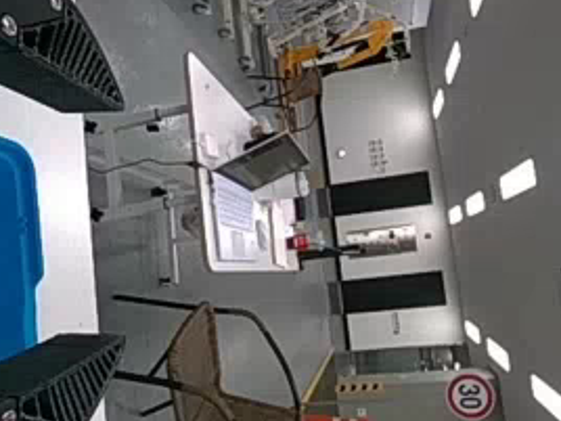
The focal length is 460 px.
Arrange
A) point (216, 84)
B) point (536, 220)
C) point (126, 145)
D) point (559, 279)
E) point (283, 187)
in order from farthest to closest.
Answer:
point (536, 220)
point (559, 279)
point (126, 145)
point (283, 187)
point (216, 84)

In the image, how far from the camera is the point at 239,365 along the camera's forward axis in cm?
359.1

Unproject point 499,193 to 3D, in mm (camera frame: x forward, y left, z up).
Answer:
(5702, -2758, 211)

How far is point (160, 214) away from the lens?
2.428 metres

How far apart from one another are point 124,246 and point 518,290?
5.054 metres

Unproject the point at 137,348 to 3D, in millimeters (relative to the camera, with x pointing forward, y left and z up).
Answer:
(2053, 652, -629)

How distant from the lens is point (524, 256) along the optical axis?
201.76 inches

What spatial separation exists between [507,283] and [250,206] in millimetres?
5385

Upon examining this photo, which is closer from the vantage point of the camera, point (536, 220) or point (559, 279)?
point (559, 279)

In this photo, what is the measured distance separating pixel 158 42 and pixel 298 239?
1.555 metres

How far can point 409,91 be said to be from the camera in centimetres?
804.2

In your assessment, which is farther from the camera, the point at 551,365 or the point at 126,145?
the point at 551,365

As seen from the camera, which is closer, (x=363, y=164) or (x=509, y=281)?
(x=509, y=281)

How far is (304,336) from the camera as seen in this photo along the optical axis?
6.210 metres

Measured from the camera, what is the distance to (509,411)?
21.302ft

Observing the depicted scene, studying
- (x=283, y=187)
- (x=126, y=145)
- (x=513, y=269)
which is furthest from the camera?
(x=513, y=269)

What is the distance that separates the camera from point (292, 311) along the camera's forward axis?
5650 mm

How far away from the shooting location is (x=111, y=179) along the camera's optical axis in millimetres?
1368

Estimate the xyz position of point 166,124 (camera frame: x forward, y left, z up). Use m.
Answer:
(2.696, 0.673, 0.506)

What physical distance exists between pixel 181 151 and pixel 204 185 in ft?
5.758

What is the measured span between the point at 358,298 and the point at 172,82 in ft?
23.638

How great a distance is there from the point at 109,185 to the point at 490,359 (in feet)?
24.466

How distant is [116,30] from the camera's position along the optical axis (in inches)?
90.15
